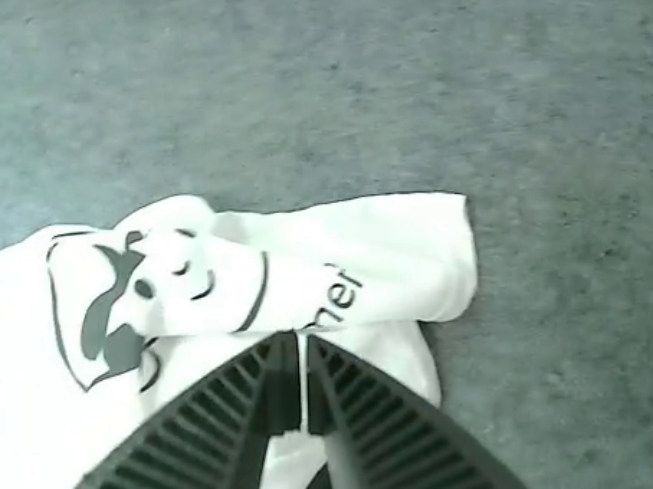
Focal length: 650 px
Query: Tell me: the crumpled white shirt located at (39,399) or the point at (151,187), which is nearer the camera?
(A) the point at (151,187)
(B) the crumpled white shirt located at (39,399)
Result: B
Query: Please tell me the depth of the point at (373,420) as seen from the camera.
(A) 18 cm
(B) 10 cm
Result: B
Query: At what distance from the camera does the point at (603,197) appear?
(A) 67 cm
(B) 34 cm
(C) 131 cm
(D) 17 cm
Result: B
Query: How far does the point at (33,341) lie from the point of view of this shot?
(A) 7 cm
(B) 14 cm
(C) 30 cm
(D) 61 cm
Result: C
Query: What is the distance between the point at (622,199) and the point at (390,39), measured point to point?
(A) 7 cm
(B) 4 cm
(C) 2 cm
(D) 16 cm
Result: D
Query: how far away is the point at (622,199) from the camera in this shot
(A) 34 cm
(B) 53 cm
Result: A
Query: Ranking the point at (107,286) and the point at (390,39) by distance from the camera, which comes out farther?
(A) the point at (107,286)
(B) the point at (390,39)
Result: B
